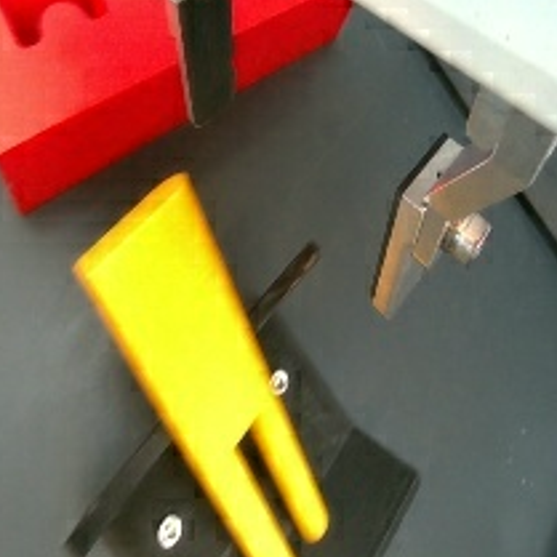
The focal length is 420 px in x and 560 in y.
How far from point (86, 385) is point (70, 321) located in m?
0.026

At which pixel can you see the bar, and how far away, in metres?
[206, 377], 0.145 metres

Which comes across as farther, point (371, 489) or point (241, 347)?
point (371, 489)

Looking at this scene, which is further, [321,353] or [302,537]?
[321,353]

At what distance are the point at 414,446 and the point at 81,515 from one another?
0.185 m

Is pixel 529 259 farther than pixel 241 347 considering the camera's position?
Yes

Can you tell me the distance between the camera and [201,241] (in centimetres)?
13.6

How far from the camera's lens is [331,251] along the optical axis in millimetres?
265

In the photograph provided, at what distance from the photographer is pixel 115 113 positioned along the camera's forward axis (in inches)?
7.79

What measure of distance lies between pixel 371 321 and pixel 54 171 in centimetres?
19.0

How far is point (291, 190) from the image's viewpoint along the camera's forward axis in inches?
10.42

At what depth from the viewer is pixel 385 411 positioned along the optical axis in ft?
0.834

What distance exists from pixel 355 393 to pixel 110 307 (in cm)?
16.7

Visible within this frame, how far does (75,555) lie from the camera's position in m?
0.127

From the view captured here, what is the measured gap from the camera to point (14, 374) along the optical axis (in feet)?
0.636

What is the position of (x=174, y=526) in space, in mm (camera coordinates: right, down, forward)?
(-48, 86, 192)

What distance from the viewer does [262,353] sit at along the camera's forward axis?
229 mm

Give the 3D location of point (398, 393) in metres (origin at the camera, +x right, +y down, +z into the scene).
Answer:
(0.074, 0.053, 0.260)
